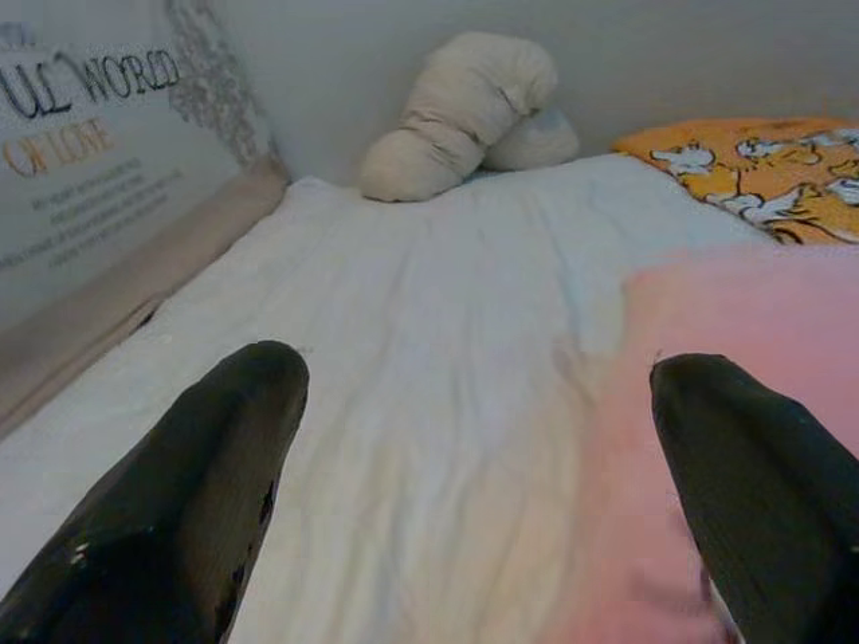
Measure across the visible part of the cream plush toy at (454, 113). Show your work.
True span ≈ 23.8 cm
Endpoints: (437, 49), (471, 173)
Span in pixels = √((471 − 437)² + (173 − 49)²) = 129 px
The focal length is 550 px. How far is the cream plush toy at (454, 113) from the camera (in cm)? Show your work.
Depth = focal length × true span / span in pixels = 550 × 23.8 / 129 = 101.5 cm
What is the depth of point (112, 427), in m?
0.487
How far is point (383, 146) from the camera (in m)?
1.014
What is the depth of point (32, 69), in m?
0.632
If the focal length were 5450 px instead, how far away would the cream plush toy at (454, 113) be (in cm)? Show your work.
Depth = focal length × true span / span in pixels = 5450 × 23.8 / 129 = 1005.5 cm
